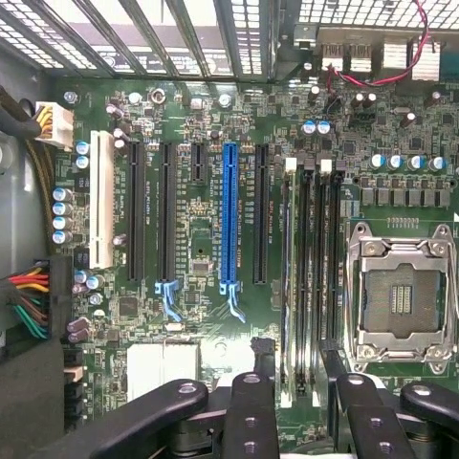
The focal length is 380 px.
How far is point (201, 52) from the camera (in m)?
0.21
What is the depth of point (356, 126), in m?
0.25
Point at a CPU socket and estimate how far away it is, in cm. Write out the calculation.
Position in the image: (401, 316)
Edge pixels: (401, 361), (405, 238)
Size in the image = sqrt((405 - 401)**2 + (361 - 238)**2) = 123 px
Real size ~ 8.3 cm
Distance = focal length * real size / size in the image = 380 * 8.3 / 123 = 25.6 cm
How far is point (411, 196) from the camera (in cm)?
24.9
